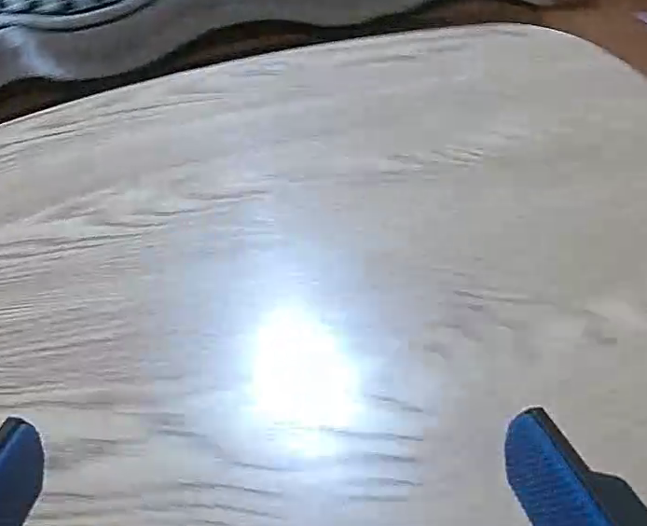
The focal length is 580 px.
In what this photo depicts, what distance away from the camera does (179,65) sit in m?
0.953

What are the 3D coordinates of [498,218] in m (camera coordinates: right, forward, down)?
(0.111, 0.352, -0.028)

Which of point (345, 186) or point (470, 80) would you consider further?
point (470, 80)

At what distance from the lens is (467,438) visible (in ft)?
0.829

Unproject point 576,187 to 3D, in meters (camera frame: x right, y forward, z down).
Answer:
(0.175, 0.365, -0.051)

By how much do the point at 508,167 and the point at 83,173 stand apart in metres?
0.334

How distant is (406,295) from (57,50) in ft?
2.772

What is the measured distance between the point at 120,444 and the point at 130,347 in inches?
2.44

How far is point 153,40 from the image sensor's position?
0.904 m

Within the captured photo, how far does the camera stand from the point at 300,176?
0.403 metres

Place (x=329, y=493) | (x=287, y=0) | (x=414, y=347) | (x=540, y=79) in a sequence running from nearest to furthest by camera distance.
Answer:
(x=329, y=493) < (x=414, y=347) < (x=540, y=79) < (x=287, y=0)

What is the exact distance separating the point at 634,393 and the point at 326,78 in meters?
0.370

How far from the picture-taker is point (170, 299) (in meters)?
0.333

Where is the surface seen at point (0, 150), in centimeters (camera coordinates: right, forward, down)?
(-31.7, 49.3, -11.2)

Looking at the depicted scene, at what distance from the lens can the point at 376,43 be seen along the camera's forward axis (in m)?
0.545

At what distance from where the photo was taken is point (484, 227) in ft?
1.141

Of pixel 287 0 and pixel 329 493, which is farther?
pixel 287 0

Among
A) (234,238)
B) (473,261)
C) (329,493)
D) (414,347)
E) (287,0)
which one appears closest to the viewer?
(329,493)

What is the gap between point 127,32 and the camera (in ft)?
2.898

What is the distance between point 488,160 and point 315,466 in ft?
0.820

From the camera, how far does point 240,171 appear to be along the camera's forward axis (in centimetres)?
41.5

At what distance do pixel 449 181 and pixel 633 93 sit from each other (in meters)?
0.227
